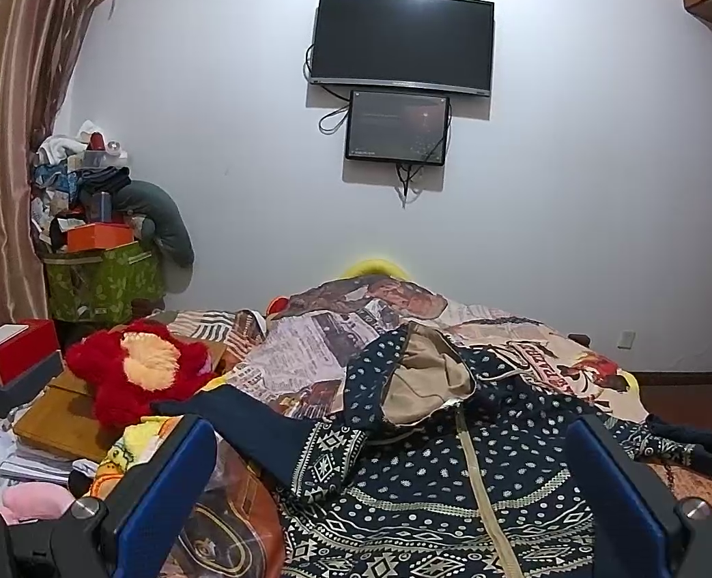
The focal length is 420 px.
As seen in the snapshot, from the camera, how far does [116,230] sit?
1497 millimetres

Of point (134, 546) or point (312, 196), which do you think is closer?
point (134, 546)

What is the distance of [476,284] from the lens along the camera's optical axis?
181.3 centimetres

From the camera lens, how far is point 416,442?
0.561 metres

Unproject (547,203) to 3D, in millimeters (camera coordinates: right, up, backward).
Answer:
(837, 385, -1687)

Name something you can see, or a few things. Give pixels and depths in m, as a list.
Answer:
- hood (417, 379): 0.666 m
- navy hooded jacket (431, 509): 0.413 m

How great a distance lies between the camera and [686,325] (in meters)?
1.752

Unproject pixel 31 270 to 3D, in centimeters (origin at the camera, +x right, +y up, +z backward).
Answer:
(-141.5, 9.1, -141.0)

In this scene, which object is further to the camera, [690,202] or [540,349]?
[690,202]

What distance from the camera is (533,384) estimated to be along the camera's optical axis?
0.674m

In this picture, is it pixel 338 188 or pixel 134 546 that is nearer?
pixel 134 546

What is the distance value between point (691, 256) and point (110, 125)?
3.076 metres

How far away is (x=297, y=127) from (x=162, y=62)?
2.660 feet

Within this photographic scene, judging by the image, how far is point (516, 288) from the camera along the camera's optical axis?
5.905 feet

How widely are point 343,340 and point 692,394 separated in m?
2.087

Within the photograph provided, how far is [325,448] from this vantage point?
534mm

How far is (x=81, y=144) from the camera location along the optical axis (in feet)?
5.154

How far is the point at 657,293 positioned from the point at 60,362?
2.526 m
